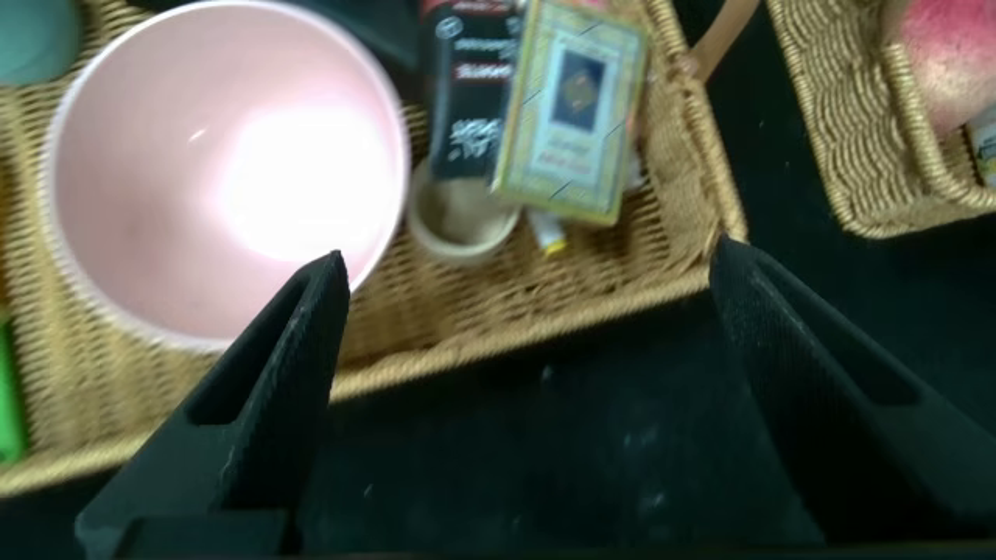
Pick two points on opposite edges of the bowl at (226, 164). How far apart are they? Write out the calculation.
Physical span: about 14.9 cm
Edges: (60, 241), (393, 89)
Apparent span = sqrt((393 - 60)^2 + (241 - 89)^2) = 366 px
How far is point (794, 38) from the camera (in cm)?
29.3
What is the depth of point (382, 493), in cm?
26.8
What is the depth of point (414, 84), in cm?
27.2
